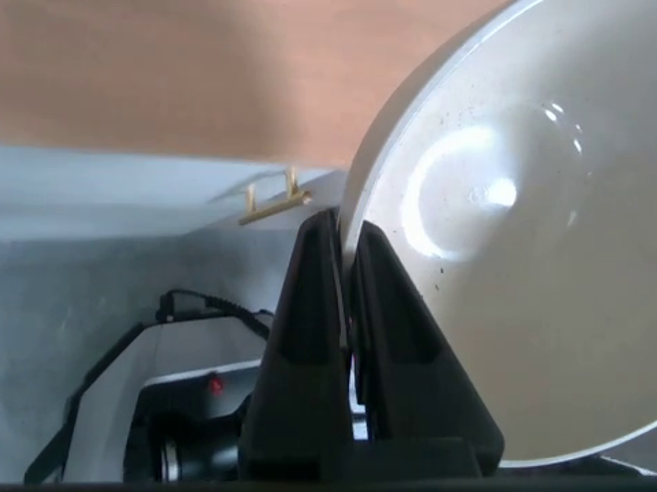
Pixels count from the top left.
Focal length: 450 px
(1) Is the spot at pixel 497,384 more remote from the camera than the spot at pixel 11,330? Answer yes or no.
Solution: No.
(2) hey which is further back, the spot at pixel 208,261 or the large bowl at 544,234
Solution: The spot at pixel 208,261.
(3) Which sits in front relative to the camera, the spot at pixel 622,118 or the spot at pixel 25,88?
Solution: The spot at pixel 622,118.
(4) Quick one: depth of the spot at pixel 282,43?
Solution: Around 25.5 centimetres.
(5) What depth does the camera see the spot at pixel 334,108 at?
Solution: Around 27.2 centimetres.
